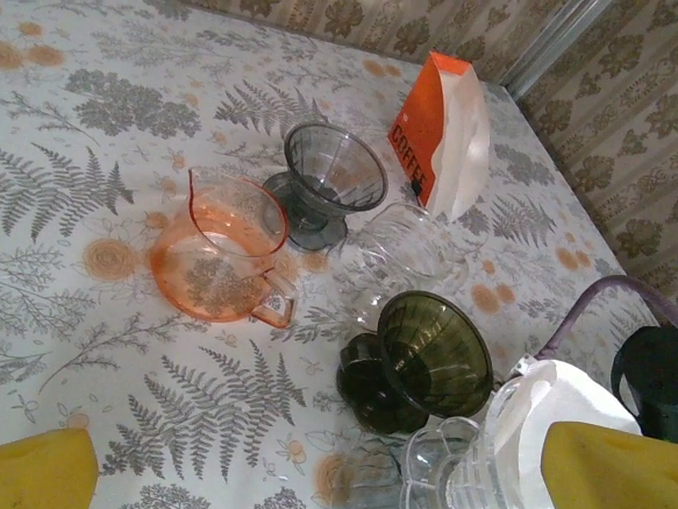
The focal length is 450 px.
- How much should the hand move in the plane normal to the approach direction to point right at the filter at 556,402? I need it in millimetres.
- It's 119 millimetres right and 78 millimetres down in the gripper's frame.
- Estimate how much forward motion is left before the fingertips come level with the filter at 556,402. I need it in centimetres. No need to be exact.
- Around 10 centimetres forward.
